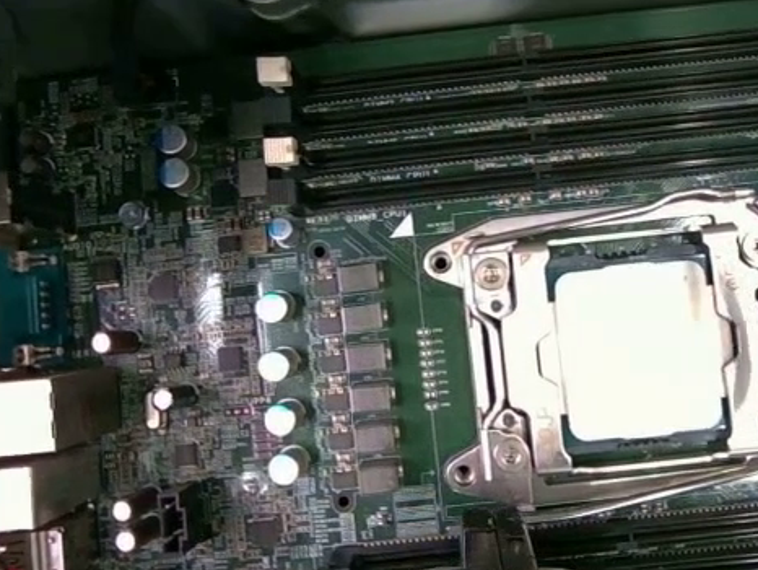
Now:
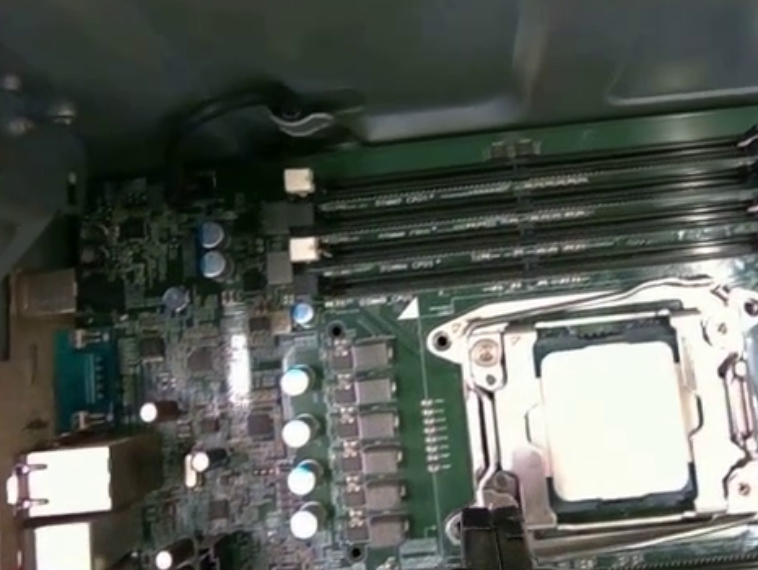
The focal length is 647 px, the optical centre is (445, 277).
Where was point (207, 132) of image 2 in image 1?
[164, 13]
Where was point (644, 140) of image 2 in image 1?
[674, 33]
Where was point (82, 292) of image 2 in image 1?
[18, 201]
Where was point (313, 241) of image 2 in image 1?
[291, 142]
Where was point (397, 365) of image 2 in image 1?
[390, 290]
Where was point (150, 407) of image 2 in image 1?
[103, 337]
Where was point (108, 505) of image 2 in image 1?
[51, 447]
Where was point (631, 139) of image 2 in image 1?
[659, 31]
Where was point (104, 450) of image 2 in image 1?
[45, 383]
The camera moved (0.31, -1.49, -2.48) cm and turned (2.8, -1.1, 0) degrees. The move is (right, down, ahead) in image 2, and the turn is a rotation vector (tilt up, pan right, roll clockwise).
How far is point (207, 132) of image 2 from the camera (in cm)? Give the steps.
In image 1: (164, 13)
Lens distortion: small
Without the rotation = (164, 13) rotated by (-2.8, 1.1, 0) degrees = (184, 51)
Shift in y = 51 - 132 = -81 px
Pixels from centre = 51 - 277 = -226 px
Depth = (focal length · move down - pixels from centre · move ahead) / shift = (647 · (-1.49) - (-226) · (-2.48)) / (-81) = (-964.03 - 560.48) / (-81) = -1524.51 / (-81) = 18.8 cm
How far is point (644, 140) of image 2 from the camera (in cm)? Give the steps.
In image 1: (674, 33)
Lens distortion: small
Without the rotation = (674, 33) rotated by (-2.8, 1.1, 0) degrees = (684, 67)
Shift in y = 67 - 140 = -73 px
Pixels from centre = 67 - 277 = -210 px
Depth = (focal length · move down - pixels from centre · move ahead) / shift = (647 · (-1.49) - (-210) · (-2.48)) / (-73) = (-964.03 - 520.8) / (-73) = -1484.83 / (-73) = 20.3 cm
